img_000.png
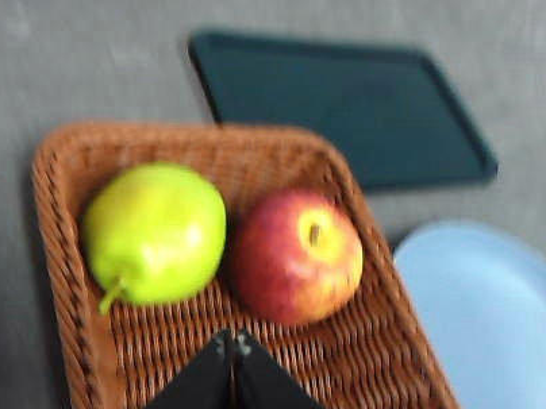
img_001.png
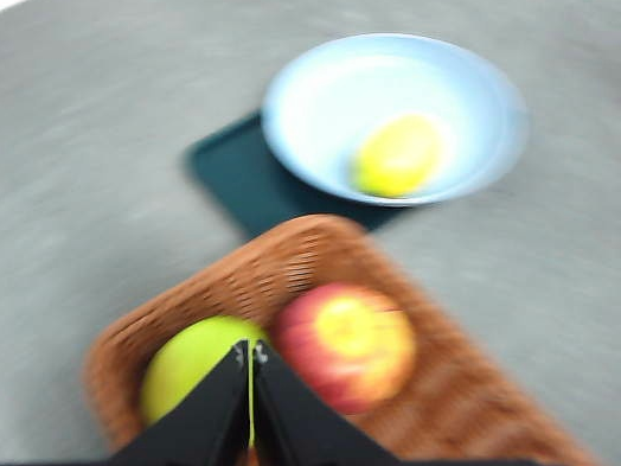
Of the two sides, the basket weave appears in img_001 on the right.
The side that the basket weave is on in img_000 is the right.
